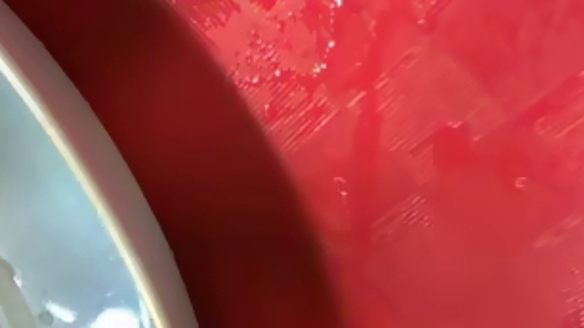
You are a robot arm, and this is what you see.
As far as I can tell, the point at column 191, row 92 is eight centimetres from the camera.
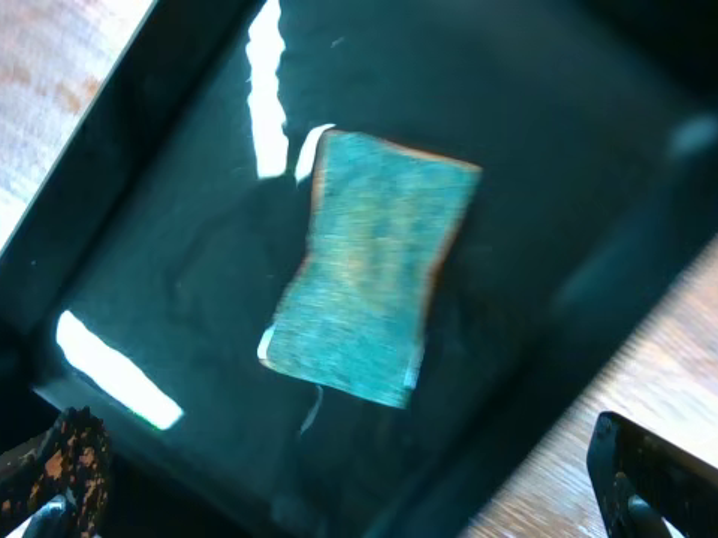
As far as I can tell, the point at column 112, row 217 is twenty centimetres from the camera.
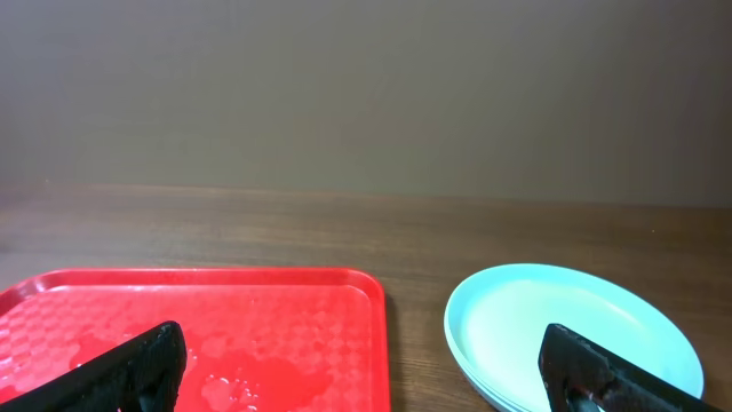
As far as I can tell, the point at column 63, row 266 is forty-six centimetres from the camera.
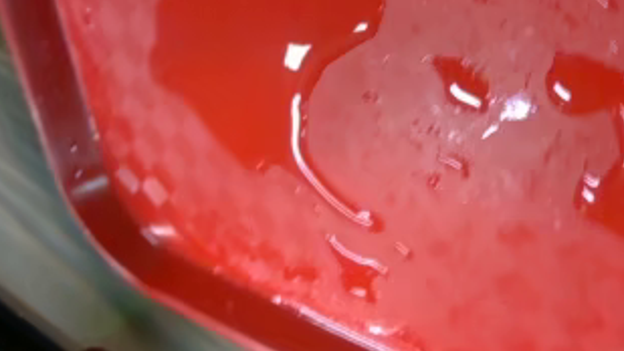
As far as I can tell, the point at column 608, row 124 is thirteen centimetres from the camera.
